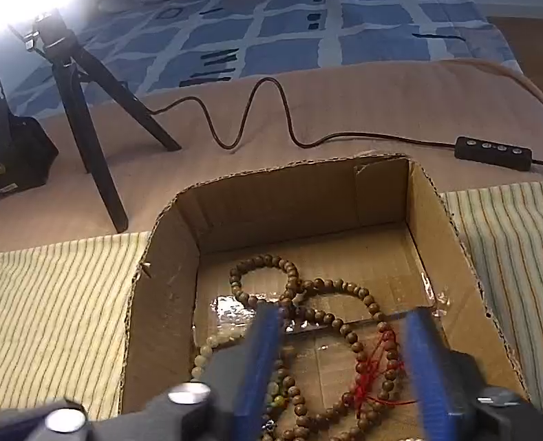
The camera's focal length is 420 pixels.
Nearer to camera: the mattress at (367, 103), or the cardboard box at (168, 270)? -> Going with the cardboard box.
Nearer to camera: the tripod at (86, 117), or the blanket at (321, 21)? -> Going with the tripod.
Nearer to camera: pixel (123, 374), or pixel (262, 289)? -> Going with pixel (123, 374).
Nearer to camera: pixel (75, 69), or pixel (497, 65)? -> Going with pixel (75, 69).
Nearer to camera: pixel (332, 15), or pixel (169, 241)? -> Going with pixel (169, 241).
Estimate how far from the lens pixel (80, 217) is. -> The camera is 0.402 m from pixel (80, 217).
